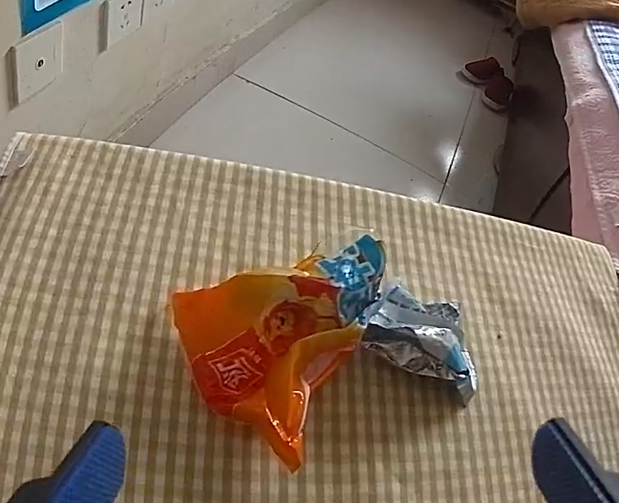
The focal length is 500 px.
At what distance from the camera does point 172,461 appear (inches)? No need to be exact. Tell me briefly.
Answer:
From the lens, point 172,461 is about 9 inches away.
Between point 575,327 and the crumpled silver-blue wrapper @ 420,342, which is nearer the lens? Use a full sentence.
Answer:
Between point 575,327 and the crumpled silver-blue wrapper @ 420,342, the nearer to the camera turns out to be the crumpled silver-blue wrapper @ 420,342.
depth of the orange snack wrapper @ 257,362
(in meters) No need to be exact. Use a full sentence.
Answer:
The z-distance from the camera to the orange snack wrapper @ 257,362 is 0.25 meters.
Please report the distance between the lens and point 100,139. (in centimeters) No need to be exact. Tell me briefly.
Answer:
The depth of point 100,139 is 80 centimeters.
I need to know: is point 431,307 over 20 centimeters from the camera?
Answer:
yes
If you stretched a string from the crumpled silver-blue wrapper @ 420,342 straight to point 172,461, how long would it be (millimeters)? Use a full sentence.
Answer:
Going straight from the crumpled silver-blue wrapper @ 420,342 to point 172,461 covers 154 millimeters.
